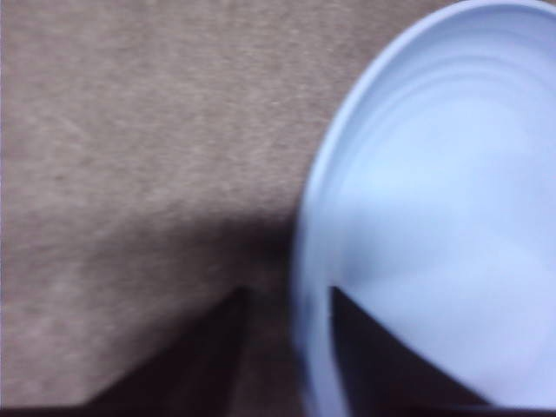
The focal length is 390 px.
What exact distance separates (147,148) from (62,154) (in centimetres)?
2.2

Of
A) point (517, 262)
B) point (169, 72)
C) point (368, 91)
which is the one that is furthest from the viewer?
point (517, 262)

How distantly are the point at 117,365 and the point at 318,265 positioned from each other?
0.220 ft

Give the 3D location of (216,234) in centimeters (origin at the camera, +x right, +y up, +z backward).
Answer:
(-2.1, -0.8, -12.3)

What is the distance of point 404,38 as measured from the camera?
0.148 m

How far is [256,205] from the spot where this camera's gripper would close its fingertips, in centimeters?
3.2

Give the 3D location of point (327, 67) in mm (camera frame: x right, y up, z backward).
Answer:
(15, 50, -139)

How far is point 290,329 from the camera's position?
13.2 cm

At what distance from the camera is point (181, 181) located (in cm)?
11.9

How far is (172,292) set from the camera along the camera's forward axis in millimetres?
117

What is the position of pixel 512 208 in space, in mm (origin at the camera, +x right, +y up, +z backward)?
(95, -1, -163)

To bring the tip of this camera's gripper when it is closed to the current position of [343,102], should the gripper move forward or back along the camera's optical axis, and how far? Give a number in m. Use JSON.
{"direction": "forward", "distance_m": 0.018}

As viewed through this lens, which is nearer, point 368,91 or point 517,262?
point 368,91

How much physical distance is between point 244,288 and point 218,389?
0.034m

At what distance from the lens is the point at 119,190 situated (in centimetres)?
11.2

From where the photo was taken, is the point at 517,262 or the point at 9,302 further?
the point at 517,262

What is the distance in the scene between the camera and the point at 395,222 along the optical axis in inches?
5.64

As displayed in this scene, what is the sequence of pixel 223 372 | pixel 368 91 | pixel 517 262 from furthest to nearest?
pixel 517 262
pixel 368 91
pixel 223 372

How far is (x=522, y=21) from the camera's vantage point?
157mm

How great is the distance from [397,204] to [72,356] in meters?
0.113

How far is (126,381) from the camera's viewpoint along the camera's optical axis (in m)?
0.074

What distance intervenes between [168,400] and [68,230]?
61 mm

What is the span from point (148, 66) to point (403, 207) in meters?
0.098

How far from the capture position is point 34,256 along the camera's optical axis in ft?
0.341

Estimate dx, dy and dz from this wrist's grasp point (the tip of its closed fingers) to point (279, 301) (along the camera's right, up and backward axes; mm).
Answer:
(-3, -2, -7)

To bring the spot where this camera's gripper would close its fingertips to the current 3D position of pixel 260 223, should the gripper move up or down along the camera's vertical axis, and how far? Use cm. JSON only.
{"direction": "up", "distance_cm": 2.4}

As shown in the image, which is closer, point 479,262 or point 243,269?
point 243,269
